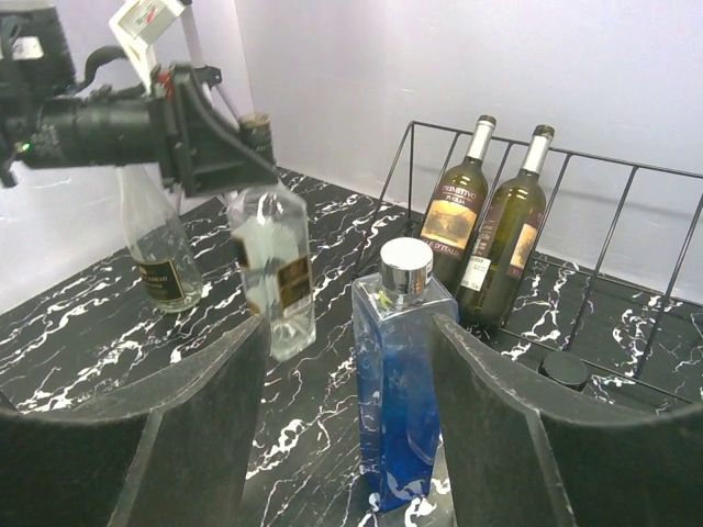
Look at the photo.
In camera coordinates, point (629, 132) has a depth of 24.0in.
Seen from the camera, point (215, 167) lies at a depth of 14.8in.
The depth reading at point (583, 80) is 24.1in.
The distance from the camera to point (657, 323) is 22.6in.
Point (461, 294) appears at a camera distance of 24.4in.
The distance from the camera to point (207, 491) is 3.4in.
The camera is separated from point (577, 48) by 23.5in.
